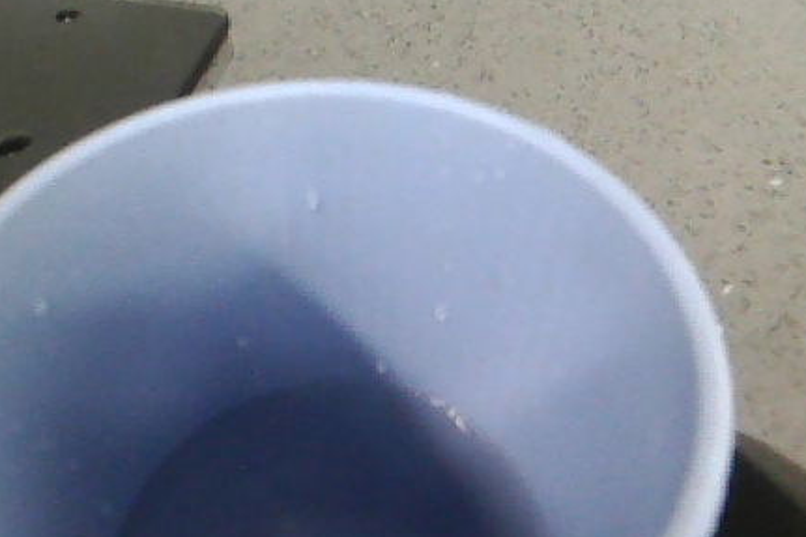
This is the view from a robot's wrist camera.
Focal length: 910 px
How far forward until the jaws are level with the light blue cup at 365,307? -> 2.9 cm
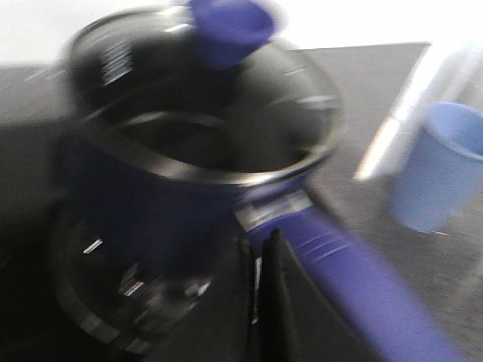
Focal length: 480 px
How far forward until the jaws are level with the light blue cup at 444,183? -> 28.6 cm
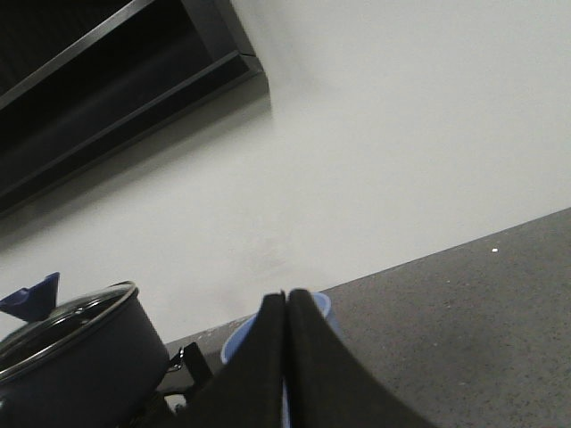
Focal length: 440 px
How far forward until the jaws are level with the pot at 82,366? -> 19.5 cm
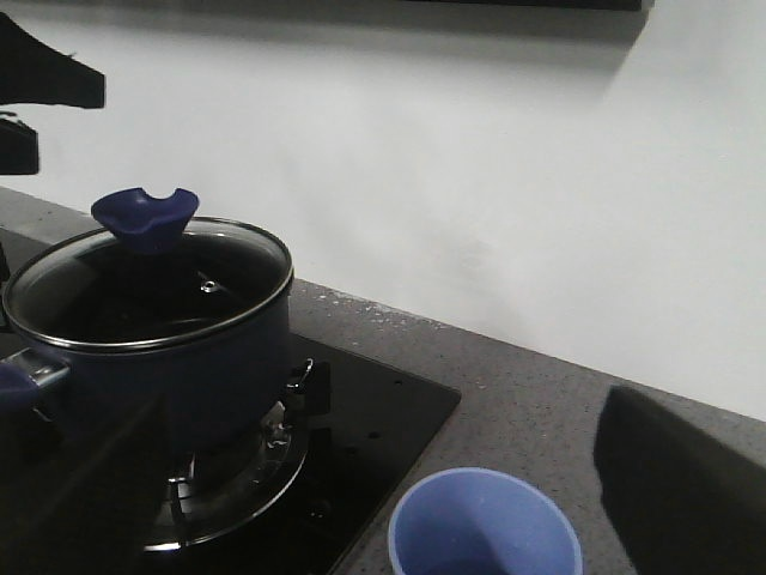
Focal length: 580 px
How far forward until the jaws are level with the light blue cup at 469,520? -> 13.8 cm
